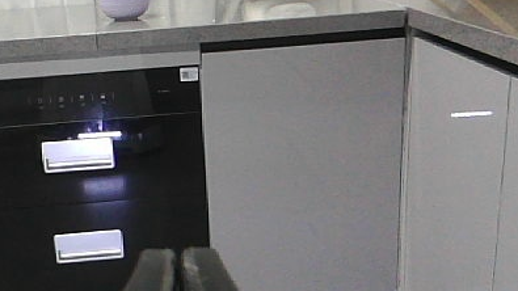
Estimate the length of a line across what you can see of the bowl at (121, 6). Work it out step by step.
Physical size: about 11.5 cm
Edges: (100, 8), (149, 5)
Size in pixels = sqrt((149 - 100)^2 + (8 - 5)^2) = 49 px
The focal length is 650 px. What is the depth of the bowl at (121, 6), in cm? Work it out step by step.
Distance = focal length * physical size / size in pixels = 650 * 11.5 / 49 = 152.6 cm
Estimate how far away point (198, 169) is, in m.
1.542
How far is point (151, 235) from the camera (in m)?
1.592
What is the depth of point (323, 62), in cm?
146.7
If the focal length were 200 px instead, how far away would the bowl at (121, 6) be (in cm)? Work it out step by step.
Distance = focal length * physical size / size in pixels = 200 * 11.5 / 49 = 46.9 cm
